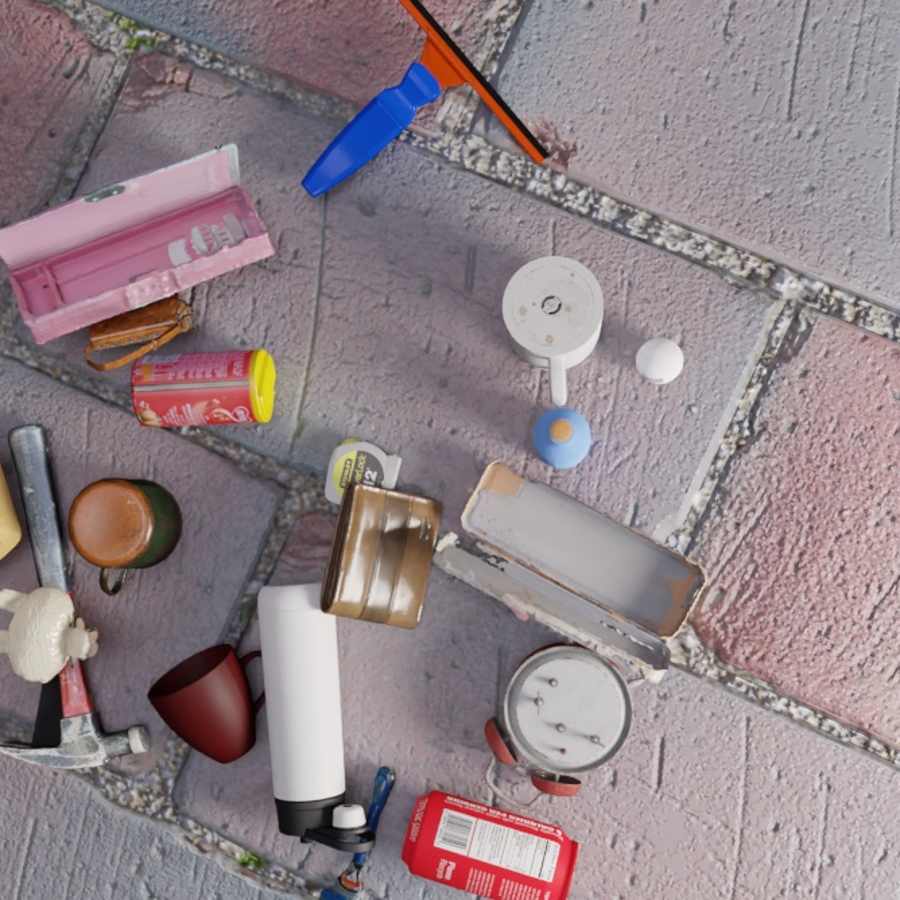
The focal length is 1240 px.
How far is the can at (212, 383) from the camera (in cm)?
113.3
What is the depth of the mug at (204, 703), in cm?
111.9
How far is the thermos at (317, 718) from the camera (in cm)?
109.4
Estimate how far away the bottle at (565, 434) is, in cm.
104.6
